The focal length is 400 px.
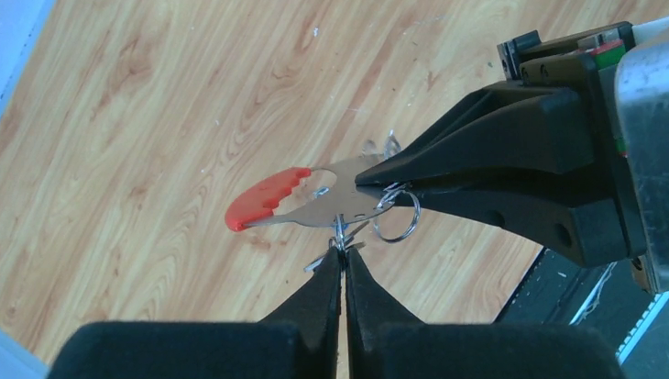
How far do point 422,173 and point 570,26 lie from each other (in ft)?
1.240

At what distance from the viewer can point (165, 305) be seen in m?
0.522

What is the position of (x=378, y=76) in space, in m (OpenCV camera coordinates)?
(0.051, -0.132, 0.465)

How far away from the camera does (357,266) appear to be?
11.3 cm

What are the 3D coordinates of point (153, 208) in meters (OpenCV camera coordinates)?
(-0.238, 0.026, 0.525)

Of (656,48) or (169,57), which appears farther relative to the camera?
(169,57)

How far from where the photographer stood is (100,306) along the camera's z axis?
1.777 feet

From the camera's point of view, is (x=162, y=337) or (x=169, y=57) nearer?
(x=162, y=337)

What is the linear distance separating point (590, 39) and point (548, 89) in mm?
17

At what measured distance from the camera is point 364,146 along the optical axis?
0.469 m

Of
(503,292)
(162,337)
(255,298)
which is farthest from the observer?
(255,298)

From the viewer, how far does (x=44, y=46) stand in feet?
1.824

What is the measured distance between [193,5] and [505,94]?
47.5 cm

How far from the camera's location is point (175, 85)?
1.696ft

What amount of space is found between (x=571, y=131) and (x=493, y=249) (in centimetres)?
36.3

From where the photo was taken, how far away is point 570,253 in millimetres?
121

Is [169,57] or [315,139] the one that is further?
[169,57]

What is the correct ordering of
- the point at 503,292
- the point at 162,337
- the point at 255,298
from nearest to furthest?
the point at 162,337, the point at 503,292, the point at 255,298

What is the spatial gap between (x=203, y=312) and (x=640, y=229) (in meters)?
0.500

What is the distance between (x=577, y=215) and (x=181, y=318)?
20.24 inches

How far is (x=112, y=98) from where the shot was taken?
53.6 centimetres

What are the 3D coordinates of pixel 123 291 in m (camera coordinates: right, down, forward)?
(-0.285, 0.138, 0.535)

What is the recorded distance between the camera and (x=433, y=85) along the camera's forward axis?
453 millimetres
